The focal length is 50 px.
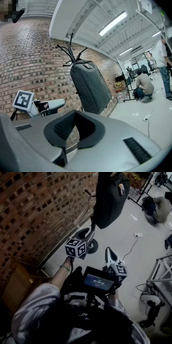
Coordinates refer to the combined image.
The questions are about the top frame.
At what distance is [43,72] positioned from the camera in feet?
1.934

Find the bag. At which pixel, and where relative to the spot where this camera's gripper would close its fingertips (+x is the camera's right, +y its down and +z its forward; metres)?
(89,85), offset (0.050, -0.055, 0.207)

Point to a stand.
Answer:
(70, 50)

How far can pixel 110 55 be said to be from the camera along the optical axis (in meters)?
3.246

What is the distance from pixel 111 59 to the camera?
3204 millimetres

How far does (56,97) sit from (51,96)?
7.2 centimetres

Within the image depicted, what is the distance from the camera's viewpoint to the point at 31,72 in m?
0.469

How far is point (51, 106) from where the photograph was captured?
0.147m

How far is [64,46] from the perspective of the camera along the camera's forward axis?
96.6 cm

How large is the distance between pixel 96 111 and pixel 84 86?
6.91 inches

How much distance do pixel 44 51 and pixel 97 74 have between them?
41.89 inches

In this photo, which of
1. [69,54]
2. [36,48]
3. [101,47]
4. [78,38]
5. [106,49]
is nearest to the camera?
[69,54]

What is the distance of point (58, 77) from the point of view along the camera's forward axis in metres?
0.743

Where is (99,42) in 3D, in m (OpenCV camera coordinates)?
(0.772, -2.130, 2.052)

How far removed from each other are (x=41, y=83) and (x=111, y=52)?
4013 mm

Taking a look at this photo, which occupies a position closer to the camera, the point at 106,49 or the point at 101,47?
the point at 101,47

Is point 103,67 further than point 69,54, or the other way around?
point 103,67

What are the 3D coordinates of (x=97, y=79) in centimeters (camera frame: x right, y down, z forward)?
(7.8, -4.3, 34.9)

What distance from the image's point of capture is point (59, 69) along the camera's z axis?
0.777 m
